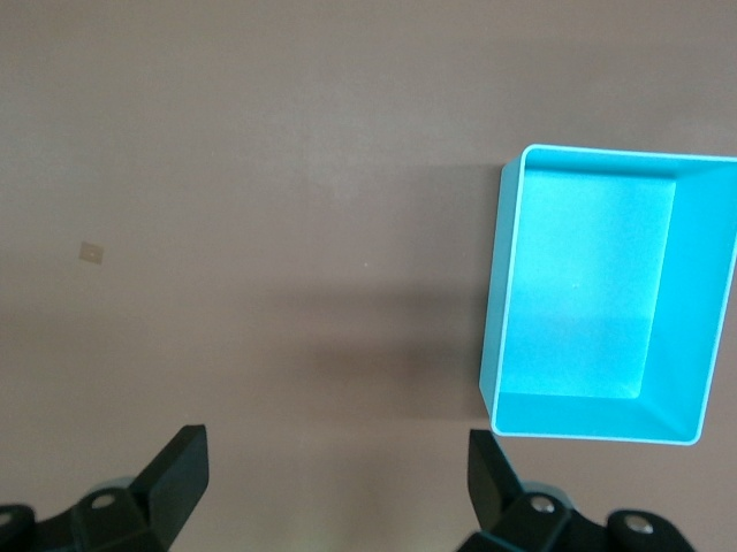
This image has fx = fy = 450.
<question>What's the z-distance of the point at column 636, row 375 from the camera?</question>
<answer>I'd estimate 22.9 inches.</answer>
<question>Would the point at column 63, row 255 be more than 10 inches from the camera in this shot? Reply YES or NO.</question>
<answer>YES.</answer>
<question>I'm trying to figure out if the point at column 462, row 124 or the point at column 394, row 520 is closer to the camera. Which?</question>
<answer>The point at column 462, row 124, it seems.</answer>
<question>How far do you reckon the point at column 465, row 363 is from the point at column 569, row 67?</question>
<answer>Roughly 15.3 inches.</answer>
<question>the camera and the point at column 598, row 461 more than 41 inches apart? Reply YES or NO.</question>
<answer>NO.</answer>
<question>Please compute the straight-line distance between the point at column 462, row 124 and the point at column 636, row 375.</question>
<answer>Just about 15.7 inches.</answer>
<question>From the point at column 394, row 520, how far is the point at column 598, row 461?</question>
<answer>~11.5 inches</answer>
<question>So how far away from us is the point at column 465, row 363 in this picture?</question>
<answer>Estimated at 23.1 inches.</answer>
